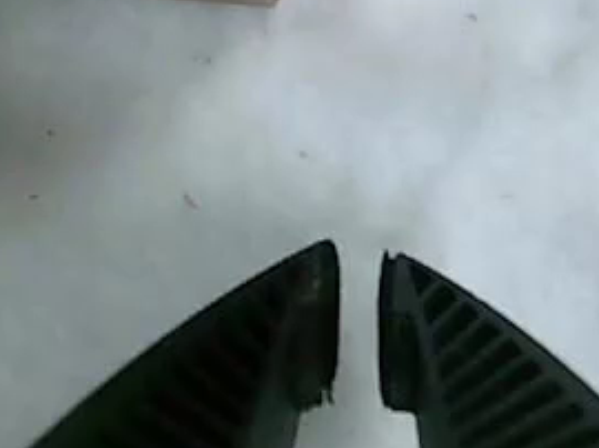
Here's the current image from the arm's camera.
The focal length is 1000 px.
- distance camera to pixel (245, 229): 6.1 inches.
- pixel (546, 382) or pixel (506, 123) nearer camera: Pixel (546, 382).
- range to pixel (143, 429): 4.0 inches.
- foreground pick, pixel (9, 349) vs pixel (296, 331): Pixel (296, 331).
